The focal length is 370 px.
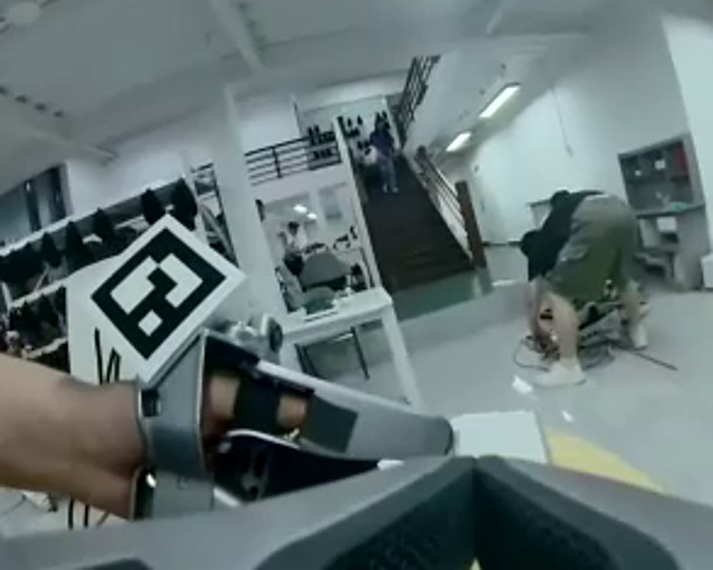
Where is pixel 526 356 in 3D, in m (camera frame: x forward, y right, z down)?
(2.320, 1.151, 0.514)

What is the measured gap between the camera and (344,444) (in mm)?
178

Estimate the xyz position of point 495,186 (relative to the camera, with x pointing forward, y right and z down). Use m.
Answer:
(5.768, 2.284, -1.697)

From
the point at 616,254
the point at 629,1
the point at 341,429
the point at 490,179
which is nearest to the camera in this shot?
the point at 341,429

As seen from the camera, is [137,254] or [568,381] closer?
[137,254]

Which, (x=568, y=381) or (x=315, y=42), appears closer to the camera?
(x=568, y=381)

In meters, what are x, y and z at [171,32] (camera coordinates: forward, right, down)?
(2.550, -1.544, -1.877)

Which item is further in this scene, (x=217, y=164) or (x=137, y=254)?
(x=217, y=164)

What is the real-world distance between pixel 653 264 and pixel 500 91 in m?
2.970

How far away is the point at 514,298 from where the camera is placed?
3.471 metres

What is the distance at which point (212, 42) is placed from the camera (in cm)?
283.7

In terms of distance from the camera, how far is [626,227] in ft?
4.924

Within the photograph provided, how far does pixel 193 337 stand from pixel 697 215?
3.535m

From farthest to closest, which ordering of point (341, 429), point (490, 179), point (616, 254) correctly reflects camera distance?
point (490, 179), point (616, 254), point (341, 429)

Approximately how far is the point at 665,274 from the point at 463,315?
6.735ft

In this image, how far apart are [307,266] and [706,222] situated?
144.38 inches

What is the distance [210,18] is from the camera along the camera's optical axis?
8.234ft

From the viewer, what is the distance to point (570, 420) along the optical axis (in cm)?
149.7

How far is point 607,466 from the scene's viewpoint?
0.340 metres

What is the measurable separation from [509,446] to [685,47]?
3.834 m

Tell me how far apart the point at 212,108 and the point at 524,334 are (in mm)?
3337

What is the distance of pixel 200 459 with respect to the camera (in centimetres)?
16.6

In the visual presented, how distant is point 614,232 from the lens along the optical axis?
1506 millimetres
